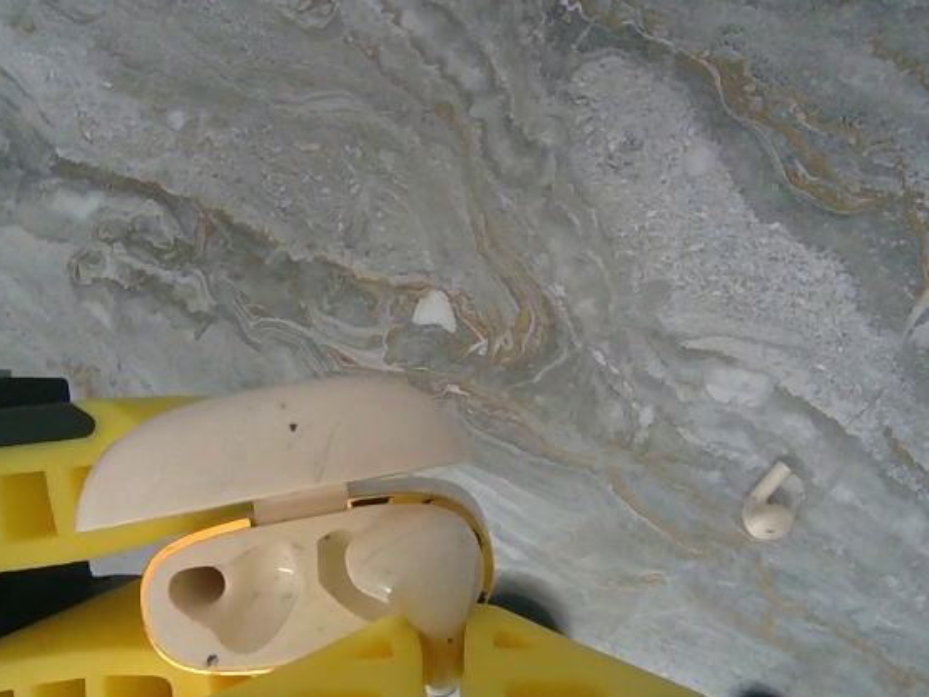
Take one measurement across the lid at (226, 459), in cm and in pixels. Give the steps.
Physical size ≈ 4.9 cm
Edges: (85, 481), (455, 424)
Size in pixels = √((455 − 85)² + (481 − 424)²) = 374 px
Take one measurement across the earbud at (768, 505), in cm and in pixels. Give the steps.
Physical size ≈ 2.6 cm
Edges: (768, 472), (768, 539)
Size in pixels = 539 − 472 = 67 px
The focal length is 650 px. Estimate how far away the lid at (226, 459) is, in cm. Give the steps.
Distance = focal length × physical size ÷ size in pixels = 650 × 4.9 ÷ 374 = 8.5 cm
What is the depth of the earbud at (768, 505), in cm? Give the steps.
Distance = focal length × physical size ÷ size in pixels = 650 × 2.6 ÷ 67 = 25.2 cm
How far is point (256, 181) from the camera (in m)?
0.33
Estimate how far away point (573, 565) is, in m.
0.29
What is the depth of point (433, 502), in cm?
9.5
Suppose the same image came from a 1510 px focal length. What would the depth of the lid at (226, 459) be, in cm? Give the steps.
Distance = focal length × physical size ÷ size in pixels = 1510 × 4.9 ÷ 374 = 19.8 cm
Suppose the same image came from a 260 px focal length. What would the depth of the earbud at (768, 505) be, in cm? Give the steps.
Distance = focal length × physical size ÷ size in pixels = 260 × 2.6 ÷ 67 = 10.1 cm
